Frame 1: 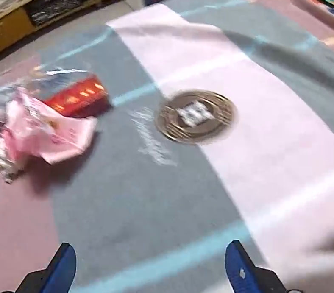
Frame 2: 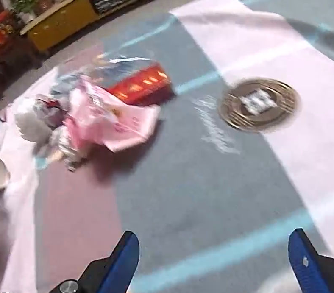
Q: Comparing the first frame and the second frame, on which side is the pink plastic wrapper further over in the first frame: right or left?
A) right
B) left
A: B) left
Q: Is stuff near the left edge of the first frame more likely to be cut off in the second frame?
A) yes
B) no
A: B) no
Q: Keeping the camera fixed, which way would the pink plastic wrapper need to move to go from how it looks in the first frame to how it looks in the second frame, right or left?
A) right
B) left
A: A) right
